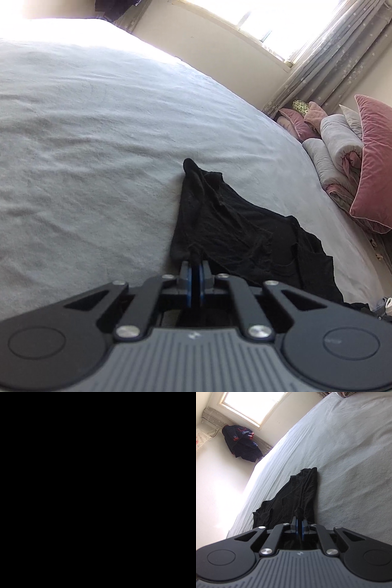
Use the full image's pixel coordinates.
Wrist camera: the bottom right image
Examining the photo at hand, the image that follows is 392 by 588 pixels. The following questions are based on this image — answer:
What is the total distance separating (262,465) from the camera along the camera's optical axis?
1.230 metres

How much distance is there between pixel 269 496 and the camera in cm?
47.6

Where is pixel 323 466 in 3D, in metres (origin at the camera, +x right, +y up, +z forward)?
(0.070, 0.058, 0.263)

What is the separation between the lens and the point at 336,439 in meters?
0.273

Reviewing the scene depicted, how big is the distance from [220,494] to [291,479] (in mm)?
1872

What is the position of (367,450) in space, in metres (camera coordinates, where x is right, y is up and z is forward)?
(0.135, 0.074, 0.165)

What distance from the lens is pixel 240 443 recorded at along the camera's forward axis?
200.9 cm

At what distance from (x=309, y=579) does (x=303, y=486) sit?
0.751ft

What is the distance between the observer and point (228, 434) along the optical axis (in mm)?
1921

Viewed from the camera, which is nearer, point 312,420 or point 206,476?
point 312,420

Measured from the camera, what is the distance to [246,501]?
946mm

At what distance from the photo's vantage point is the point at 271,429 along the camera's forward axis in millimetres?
2152

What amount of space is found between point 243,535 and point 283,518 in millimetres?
202

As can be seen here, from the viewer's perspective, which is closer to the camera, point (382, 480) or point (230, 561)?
point (230, 561)

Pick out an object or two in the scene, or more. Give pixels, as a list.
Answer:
- bright window (253, 405)

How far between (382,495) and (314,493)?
0.438ft

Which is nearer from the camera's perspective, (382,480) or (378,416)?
(382,480)

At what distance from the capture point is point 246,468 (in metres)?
2.251
